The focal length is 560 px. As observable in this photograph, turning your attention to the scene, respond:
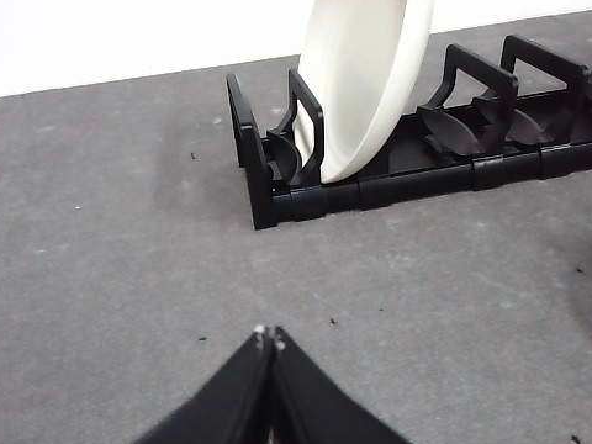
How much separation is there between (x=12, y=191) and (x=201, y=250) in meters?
0.210

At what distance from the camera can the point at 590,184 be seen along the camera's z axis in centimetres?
41.4

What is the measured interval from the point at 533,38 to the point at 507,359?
57.7 cm

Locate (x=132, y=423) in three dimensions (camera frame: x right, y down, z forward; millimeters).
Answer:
(-78, 96, 262)

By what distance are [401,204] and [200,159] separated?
0.632 feet

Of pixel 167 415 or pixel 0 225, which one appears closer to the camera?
pixel 167 415

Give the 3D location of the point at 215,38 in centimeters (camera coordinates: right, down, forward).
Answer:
(-10.6, -24.1, 73.8)

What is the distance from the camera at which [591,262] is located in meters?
0.340

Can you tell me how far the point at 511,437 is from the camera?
244 mm

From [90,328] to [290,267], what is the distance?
126mm

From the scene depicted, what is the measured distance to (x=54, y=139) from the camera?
0.570 m

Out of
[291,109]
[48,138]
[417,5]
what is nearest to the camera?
[417,5]

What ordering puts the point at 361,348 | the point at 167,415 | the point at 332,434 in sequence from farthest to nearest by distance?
1. the point at 361,348
2. the point at 167,415
3. the point at 332,434

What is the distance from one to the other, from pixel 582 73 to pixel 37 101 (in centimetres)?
58.6

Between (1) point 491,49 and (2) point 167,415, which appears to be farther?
(1) point 491,49

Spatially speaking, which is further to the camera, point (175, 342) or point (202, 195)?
point (202, 195)

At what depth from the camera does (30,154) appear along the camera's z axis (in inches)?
21.39

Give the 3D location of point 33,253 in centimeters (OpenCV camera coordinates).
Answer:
(-18.6, 2.2, 39.1)

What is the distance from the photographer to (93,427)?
261 millimetres

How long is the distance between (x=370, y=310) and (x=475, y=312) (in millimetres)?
56

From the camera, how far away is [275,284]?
0.343 metres

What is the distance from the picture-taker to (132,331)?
1.037 ft

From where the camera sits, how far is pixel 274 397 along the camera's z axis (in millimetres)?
110
